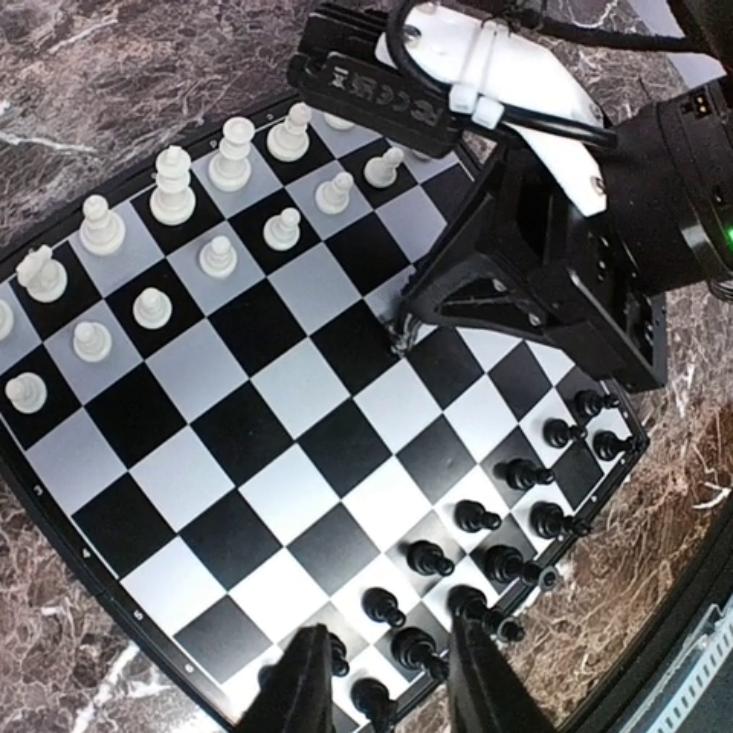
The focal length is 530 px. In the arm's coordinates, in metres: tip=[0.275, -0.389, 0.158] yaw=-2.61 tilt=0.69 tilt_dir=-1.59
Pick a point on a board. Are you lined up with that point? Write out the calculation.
Board: at (235, 474)
Going straight down, the gripper lands at: (268, 543)
Offset right in the picture ≈ -0.013 m
Offset up in the picture ≈ 0.030 m
Picture right, in the arm's axes = (cos(yaw), sin(yaw)) = (cos(-2.61), sin(-2.61)) = (-0.862, -0.507)
Picture up, in the arm's axes = (-sin(yaw), cos(yaw)) = (0.507, -0.862)
Move = offset right · picture right + offset up · picture up = -0.013 · (-0.862, -0.507) + 0.030 · (0.507, -0.862) = (0.026, -0.019) m
Target = tip + move = (0.275, -0.389) + (0.026, -0.019) = (0.301, -0.408) m
Distance to move = √(0.026² + (-0.019)²) = 0.032 m
Lined up (within 0.02 m)? 0.032 ≥ 0.02, so no
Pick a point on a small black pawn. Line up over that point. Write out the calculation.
Small black pawn: at (426, 558)
Going straight down, the gripper lands at: (268, 543)
Offset right in the picture ≈ 0.070 m
Offset up in the picture ≈ -0.011 m
Picture right, in the arm's axes = (cos(yaw), sin(yaw)) = (cos(-2.61), sin(-2.61)) = (-0.862, -0.507)
Picture up, in the arm's axes = (-sin(yaw), cos(yaw)) = (0.507, -0.862)
Move = offset right · picture right + offset up · picture up = 0.070 · (-0.862, -0.507) + (-0.011) · (0.507, -0.862) = (-0.066, -0.026) m
Target = tip + move = (0.275, -0.389) + (-0.066, -0.026) = (0.209, -0.415) m
Distance to move = √((-0.066)² + (-0.026)²) = 0.071 m
Lined up before moving (within 0.02 m)? 0.071 ≥ 0.02, so no
